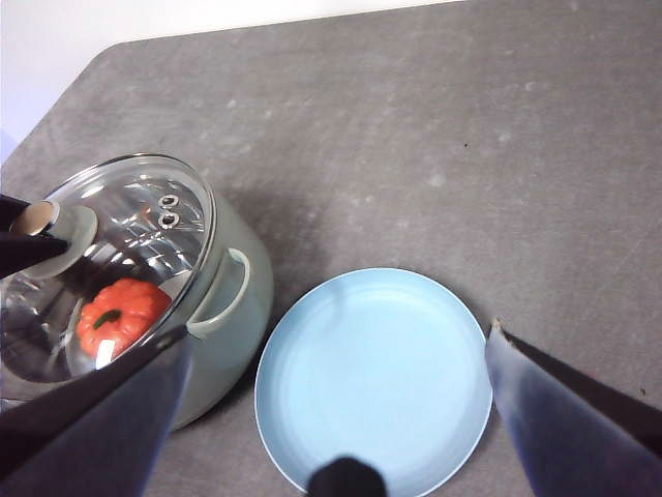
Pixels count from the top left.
If this shot were printed on clear film and looked at from the front, would the steamer at [242, 299] appear on the left or right of the orange pumpkin at [122, 315]?
right
Does moving the steamer at [242, 299] leftward, as the camera sees it, eat into the gap between it and the orange pumpkin at [122, 315]?
yes
